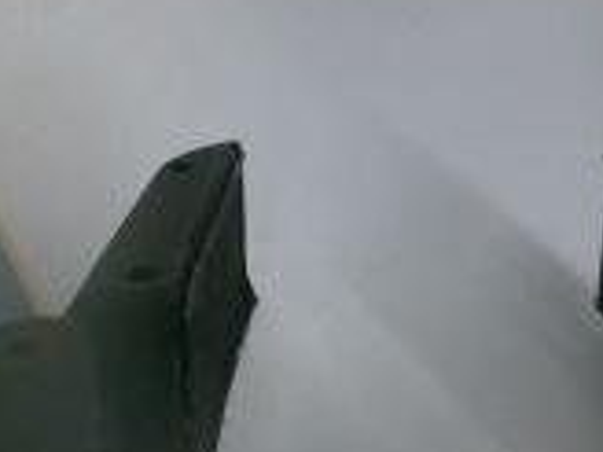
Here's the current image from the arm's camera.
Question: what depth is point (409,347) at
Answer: Around 5.1 inches.

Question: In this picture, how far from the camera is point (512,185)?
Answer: Around 5.3 inches.

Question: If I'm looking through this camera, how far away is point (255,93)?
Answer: Around 6.3 inches.

